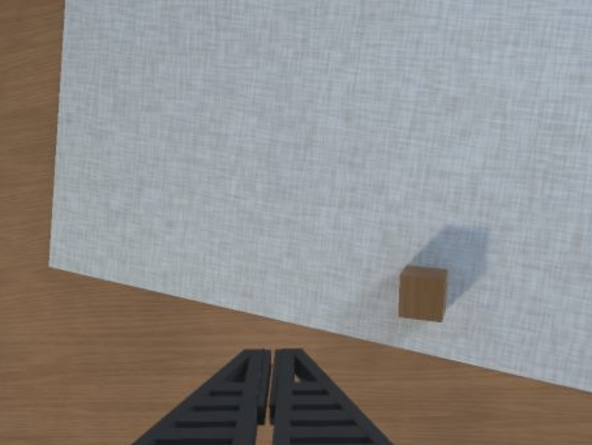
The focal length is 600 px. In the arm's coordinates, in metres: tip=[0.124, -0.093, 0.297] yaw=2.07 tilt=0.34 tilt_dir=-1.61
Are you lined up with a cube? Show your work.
Cube: pixel (423, 294)
Going straight down, the gripper lands at: (409, 218)
Gap right in the picture ≈ 0.011 m
Gap up in the picture ≈ -0.038 m
Picture right, in the arm's axes = (cos(yaw), sin(yaw)) = (cos(2.07), sin(2.07)) = (-0.479, 0.878)
Picture up, in the arm's axes = (-sin(yaw), cos(yaw)) = (-0.878, -0.479)
Move = gap right * picture right + gap up * picture up = 0.011 * (-0.479, 0.878) + (-0.038) * (-0.878, -0.479) = (0.028, 0.028) m
Target = tip + move = (0.124, -0.093) + (0.028, 0.028) = (0.152, -0.065) m
Length of the move = sqrt(0.028^2 + 0.028^2) = 0.040 m
Lined up (within 0.02 m)? 0.040 >= 0.02, so no
